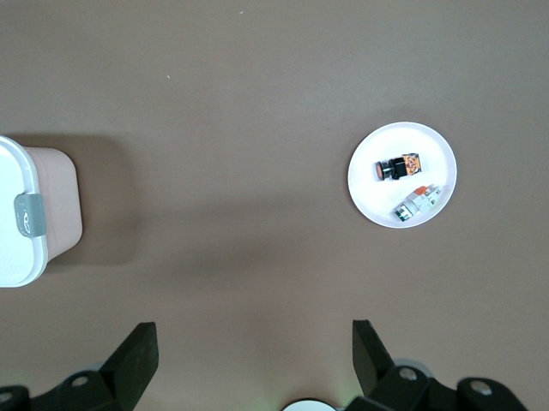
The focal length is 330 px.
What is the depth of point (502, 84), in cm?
54.9
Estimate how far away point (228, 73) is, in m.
0.580
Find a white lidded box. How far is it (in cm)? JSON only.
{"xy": [27, 214], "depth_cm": 49.0}
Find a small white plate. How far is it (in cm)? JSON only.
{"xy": [374, 201], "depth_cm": 59.5}
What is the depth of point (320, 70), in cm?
56.7
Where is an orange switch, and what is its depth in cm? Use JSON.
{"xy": [395, 167], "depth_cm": 55.7}
